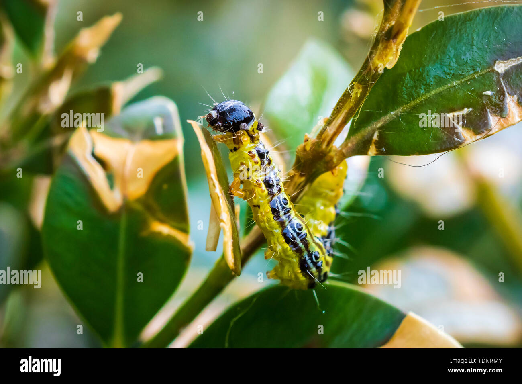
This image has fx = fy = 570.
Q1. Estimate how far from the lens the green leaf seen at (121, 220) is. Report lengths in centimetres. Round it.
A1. About 3 centimeters

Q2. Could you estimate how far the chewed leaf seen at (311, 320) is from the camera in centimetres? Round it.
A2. About 3 centimeters

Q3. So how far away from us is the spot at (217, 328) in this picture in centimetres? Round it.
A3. About 3 centimeters

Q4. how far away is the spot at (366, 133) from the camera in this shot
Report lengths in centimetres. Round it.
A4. About 3 centimeters

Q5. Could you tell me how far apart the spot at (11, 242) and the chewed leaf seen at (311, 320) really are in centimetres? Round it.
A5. About 3 centimeters

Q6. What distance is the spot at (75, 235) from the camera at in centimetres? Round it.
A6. About 3 centimeters

